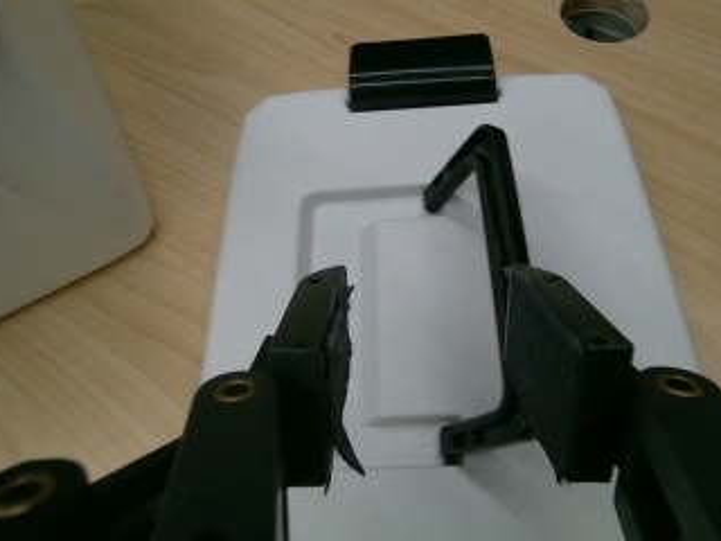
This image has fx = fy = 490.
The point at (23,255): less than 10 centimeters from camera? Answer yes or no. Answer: No.
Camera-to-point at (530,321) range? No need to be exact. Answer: 9 centimeters.
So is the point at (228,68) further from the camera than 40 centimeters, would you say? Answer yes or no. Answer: No.
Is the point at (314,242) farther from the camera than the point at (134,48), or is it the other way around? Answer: The point at (134,48).
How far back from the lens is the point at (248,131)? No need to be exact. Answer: 23 centimeters.
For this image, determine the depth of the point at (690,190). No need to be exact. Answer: 21 centimeters.
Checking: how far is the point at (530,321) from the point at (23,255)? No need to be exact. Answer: 20 centimeters.
